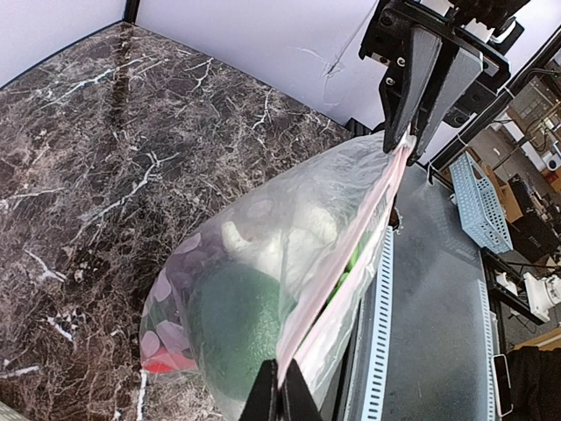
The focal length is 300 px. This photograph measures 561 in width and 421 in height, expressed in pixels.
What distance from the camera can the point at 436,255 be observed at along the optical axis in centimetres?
62.2

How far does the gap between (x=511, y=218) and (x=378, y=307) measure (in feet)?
10.515

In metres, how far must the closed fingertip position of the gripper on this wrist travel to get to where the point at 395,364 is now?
0.425

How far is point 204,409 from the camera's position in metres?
0.285

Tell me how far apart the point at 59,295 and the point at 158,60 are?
1.779 feet

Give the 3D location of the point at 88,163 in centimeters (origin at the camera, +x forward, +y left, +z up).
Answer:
(39.0, 27.6, 7.2)

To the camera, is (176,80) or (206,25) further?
(206,25)

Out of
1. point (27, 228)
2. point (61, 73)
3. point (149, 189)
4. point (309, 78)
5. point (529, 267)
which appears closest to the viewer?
point (27, 228)

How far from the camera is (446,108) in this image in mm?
148

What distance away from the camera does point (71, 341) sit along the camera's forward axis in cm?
26.1

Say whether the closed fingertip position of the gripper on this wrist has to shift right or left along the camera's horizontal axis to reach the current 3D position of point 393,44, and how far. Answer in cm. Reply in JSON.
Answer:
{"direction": "right", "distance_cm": 8.0}

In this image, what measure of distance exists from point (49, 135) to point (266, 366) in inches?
19.44

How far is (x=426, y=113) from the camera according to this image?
0.154m

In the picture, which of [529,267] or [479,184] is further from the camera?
[529,267]

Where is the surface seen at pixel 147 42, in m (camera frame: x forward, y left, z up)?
(0.624, 0.313, 0.421)

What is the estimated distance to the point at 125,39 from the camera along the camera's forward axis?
1.962 feet

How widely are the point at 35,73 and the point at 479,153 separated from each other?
3688 mm

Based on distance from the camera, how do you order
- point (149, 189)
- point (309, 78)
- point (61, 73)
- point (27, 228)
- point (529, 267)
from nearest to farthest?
point (27, 228) → point (149, 189) → point (61, 73) → point (309, 78) → point (529, 267)

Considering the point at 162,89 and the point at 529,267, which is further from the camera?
the point at 529,267

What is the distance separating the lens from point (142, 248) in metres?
0.363

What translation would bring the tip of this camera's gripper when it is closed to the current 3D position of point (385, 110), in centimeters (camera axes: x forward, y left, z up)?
(8.8, -7.1, 12.0)

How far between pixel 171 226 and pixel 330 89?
1.905 ft

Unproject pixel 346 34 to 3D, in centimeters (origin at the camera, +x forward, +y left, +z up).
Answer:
(63.5, -18.0, 43.3)

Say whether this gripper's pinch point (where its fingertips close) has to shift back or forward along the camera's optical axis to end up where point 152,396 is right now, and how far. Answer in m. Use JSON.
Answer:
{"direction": "forward", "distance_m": 0.177}

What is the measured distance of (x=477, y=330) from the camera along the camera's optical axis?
1.803ft

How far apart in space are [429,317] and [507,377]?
12.84 inches

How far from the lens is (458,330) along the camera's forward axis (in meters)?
0.521
